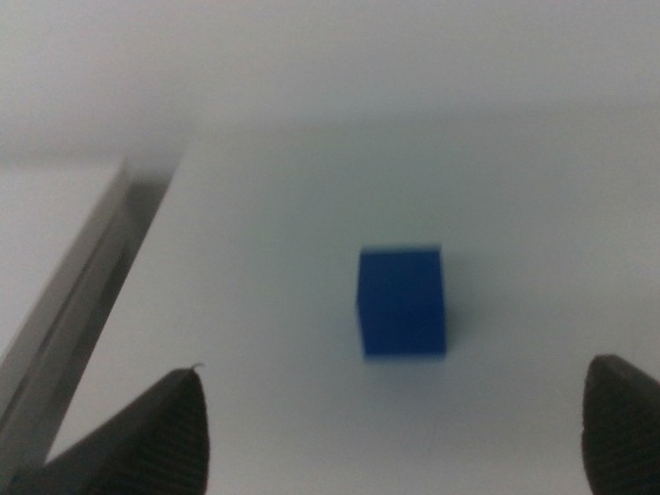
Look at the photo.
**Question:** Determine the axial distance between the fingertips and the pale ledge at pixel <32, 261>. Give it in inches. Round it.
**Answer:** around 14 inches

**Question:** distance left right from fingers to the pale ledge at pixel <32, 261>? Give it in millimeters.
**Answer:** left by 265 millimeters

